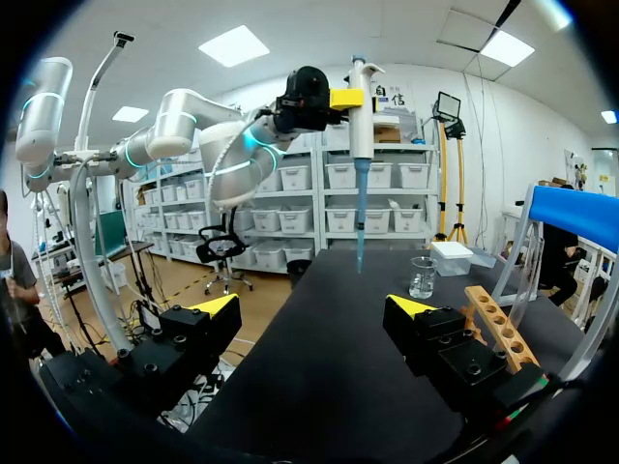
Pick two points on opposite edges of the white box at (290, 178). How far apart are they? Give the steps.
Actual size ~ 28.2 cm
Endpoints: (281, 179), (309, 177)
Size in pixels = sqrt((309 - 281)**2 + (179 - 177)**2) = 28 px
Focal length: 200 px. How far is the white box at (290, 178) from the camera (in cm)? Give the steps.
Depth = focal length * actual size / size in pixels = 200 * 28.2 / 28 = 201.4 cm
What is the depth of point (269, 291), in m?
1.94
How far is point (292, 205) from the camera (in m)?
2.37
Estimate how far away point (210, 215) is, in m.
2.28
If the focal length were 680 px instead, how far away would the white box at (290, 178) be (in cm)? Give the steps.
Depth = focal length * actual size / size in pixels = 680 * 28.2 / 28 = 684.9 cm
